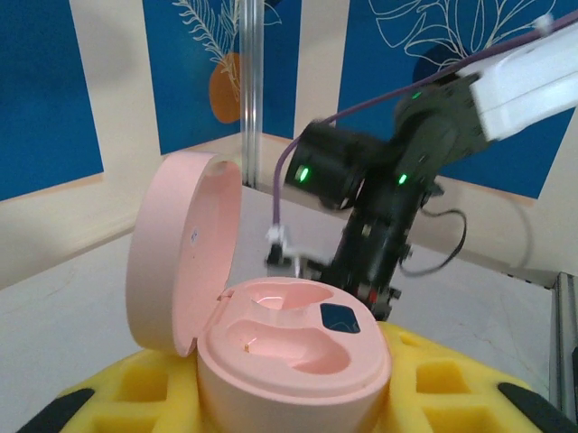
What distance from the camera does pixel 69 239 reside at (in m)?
0.618

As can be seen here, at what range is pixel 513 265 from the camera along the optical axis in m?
0.694

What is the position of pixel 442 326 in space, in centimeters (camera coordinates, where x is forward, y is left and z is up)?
(51.2, -22.3, -16.0)

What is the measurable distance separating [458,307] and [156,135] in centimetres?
63.0

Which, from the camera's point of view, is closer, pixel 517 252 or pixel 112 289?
pixel 112 289

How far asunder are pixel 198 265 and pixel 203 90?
0.767m

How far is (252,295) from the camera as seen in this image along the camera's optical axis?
3.83 inches

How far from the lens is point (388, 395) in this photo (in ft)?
0.200

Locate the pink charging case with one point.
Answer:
(293, 361)

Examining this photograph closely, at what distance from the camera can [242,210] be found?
0.808 meters

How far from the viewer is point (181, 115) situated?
743mm

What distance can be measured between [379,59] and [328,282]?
56.6cm

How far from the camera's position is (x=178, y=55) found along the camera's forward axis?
69.5 centimetres

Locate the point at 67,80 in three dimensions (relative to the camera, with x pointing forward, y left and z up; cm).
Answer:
(54.2, 34.3, 20.9)

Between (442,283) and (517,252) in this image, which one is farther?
(517,252)

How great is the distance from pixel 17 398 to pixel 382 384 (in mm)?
479

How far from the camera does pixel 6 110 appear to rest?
0.491 meters

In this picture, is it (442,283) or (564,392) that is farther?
(442,283)
